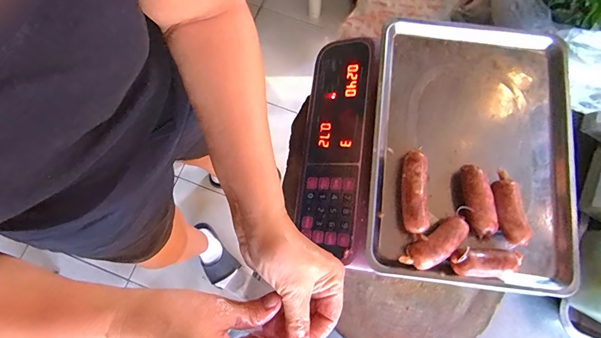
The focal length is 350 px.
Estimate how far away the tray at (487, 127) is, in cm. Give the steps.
Opposite edges: (472, 24), (472, 287)
Physical size ≈ 32.9 cm
Size in the image = 287 - 24 = 263 px
Depth = focal length · physical size / size in the image = 350 · 32.9 / 263 = 43.8 cm
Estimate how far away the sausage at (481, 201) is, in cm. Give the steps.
Opposite edges: (468, 164), (487, 237)
Physical size ≈ 8.6 cm
Size in the image = √((487 - 468)² + (237 - 164)²) = 75 px
Depth = focal length · physical size / size in the image = 350 · 8.6 / 75 = 40.1 cm
